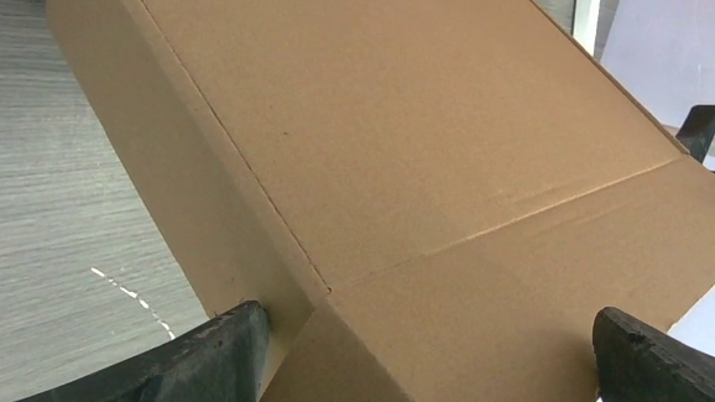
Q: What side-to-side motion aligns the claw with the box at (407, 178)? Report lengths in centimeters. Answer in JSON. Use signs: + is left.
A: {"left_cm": 0.7}
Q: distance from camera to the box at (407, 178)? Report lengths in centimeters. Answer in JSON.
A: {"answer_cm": 16.6}
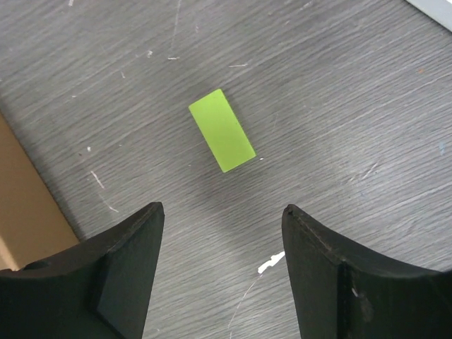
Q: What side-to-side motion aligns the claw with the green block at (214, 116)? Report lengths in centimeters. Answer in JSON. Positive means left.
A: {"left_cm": 0.5}
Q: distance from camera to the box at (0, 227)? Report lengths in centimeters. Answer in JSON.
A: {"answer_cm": 18.8}
